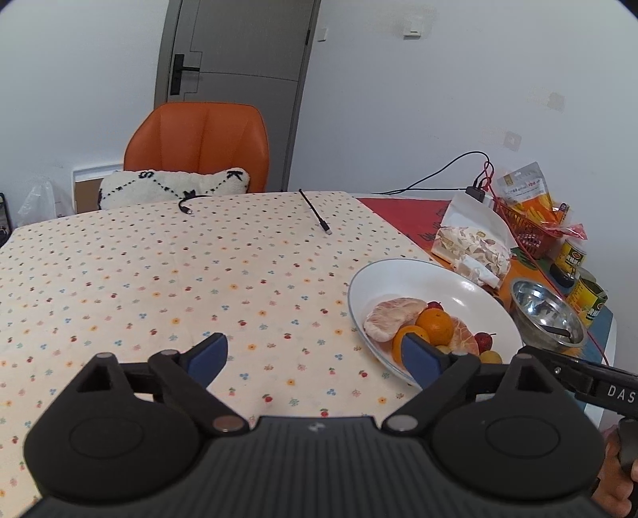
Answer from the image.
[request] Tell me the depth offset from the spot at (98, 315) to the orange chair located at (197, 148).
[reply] 23.8 in
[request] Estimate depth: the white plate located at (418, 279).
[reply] 14.0 in
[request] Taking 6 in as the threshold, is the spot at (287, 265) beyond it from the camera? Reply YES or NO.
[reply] YES
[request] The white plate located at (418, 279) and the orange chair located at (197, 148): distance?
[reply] 31.7 in
